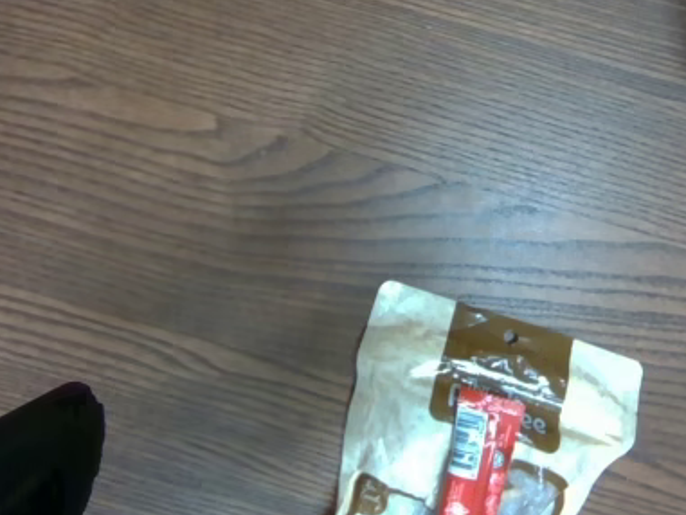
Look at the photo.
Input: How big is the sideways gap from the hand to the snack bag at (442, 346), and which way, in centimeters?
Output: Right 1.9 centimeters.
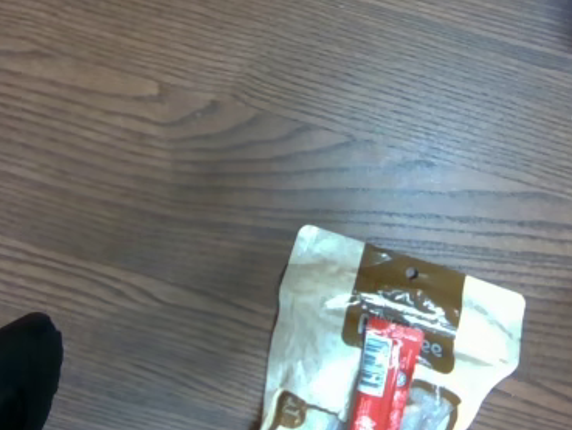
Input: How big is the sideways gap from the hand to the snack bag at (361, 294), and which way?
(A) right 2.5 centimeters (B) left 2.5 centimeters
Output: A
